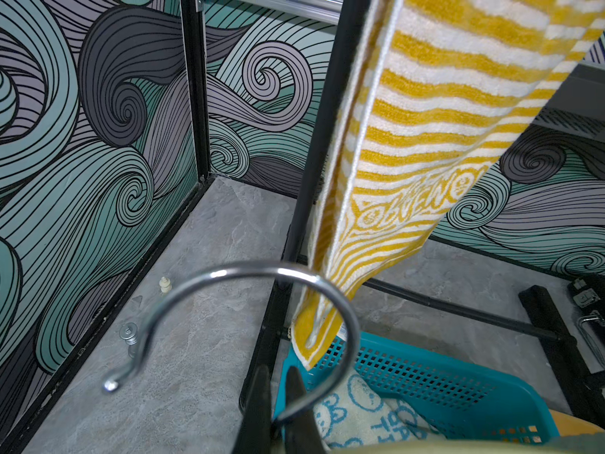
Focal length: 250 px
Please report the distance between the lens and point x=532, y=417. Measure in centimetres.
36.6 cm

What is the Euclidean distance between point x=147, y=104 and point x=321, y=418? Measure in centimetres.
56.2 cm

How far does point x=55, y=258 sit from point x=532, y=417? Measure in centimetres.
68.4 cm

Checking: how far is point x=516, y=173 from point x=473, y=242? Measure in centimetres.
19.8 cm

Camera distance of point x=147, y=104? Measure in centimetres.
44.4 cm

